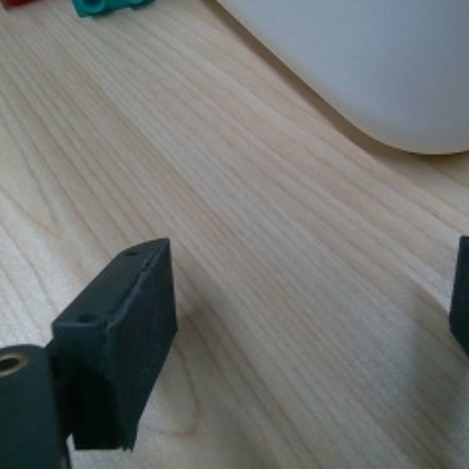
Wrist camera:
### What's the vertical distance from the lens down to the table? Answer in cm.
10.3 centimeters

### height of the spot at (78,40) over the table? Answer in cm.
0.0 centimeters

